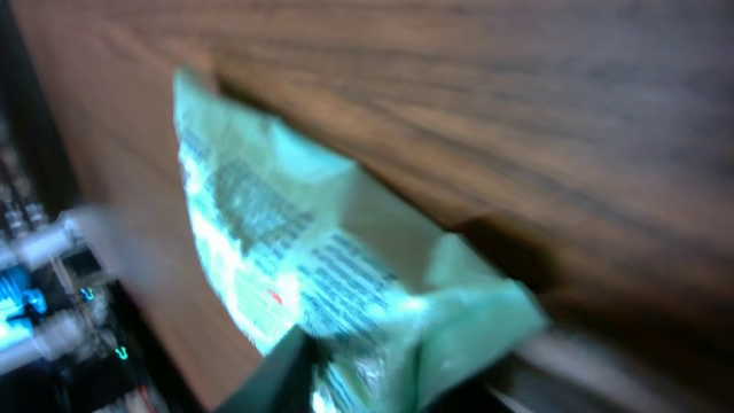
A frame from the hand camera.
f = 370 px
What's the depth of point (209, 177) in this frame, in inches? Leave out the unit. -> 4.6
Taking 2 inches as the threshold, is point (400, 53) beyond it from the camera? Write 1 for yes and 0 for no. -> 1
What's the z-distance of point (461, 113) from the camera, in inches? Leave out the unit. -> 2.7
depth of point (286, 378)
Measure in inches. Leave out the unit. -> 2.6
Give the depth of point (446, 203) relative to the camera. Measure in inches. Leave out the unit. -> 3.1
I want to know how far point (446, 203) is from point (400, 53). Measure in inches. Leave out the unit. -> 1.2
